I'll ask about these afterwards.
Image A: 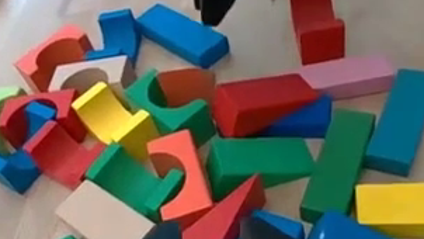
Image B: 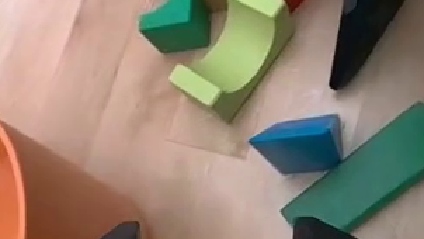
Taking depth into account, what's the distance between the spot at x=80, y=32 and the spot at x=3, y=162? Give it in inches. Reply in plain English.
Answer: The distance is about 3.8 in.
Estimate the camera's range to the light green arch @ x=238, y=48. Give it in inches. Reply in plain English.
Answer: The depth is 9.5 in.
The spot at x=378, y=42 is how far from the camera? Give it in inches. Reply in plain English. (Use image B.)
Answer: Roughly 9.0 in from the viewpoint.
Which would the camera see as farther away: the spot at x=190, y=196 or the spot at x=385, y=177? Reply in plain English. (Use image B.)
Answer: The more distant is the spot at x=190, y=196.
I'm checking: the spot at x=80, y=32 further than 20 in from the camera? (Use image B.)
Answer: No
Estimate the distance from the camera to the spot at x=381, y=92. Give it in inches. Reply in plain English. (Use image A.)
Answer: Roughly 12.2 in.
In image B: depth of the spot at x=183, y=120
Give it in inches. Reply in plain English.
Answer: That's 9.9 in.
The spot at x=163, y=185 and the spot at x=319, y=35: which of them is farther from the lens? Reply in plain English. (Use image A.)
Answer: It would be the spot at x=319, y=35.
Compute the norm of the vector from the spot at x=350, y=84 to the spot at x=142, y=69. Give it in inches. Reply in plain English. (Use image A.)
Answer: Estimated: 6.6 in.
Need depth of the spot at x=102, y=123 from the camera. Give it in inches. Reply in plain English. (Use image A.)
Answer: I'd estimate 13.0 in.
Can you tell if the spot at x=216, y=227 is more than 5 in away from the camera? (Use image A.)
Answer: Yes
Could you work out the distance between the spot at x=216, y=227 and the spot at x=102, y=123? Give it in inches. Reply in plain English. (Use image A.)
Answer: They're about 5.4 in apart.
